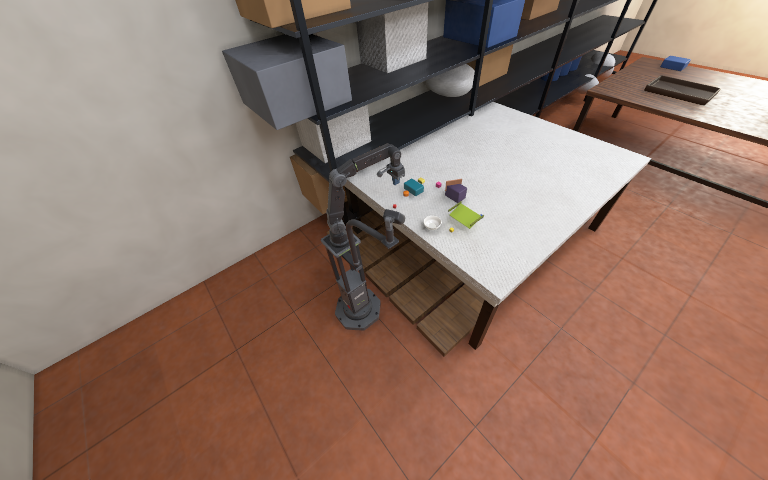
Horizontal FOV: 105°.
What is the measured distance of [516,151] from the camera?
2.558m

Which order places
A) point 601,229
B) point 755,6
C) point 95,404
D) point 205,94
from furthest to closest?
1. point 755,6
2. point 601,229
3. point 95,404
4. point 205,94

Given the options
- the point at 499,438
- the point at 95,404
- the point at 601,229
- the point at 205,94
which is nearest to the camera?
the point at 499,438

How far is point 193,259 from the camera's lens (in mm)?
2677

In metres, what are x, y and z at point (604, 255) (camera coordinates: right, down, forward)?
(2.066, 0.145, 2.769)

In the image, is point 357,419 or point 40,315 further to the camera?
point 40,315

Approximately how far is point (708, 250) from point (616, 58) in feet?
12.847

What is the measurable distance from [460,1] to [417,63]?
77.7 centimetres

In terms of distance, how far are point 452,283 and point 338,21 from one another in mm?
2040

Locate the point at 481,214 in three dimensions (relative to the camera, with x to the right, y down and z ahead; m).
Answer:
(0.674, -0.176, 2.042)

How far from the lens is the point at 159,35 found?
1742 millimetres

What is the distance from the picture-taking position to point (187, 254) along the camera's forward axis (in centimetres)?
261.3

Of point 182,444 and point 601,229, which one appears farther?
point 601,229

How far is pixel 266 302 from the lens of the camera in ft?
8.741

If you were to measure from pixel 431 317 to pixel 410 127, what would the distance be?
69.59 inches

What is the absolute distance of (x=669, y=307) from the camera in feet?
7.848

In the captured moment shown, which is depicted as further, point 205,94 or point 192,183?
point 192,183

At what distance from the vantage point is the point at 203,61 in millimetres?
1938

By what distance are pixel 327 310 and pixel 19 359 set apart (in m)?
2.299

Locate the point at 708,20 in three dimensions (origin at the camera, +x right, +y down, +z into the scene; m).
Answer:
(5.604, -3.791, 5.104)

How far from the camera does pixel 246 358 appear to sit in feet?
7.661

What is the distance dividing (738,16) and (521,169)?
6.145 meters

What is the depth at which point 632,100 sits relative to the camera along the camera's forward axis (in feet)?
10.207
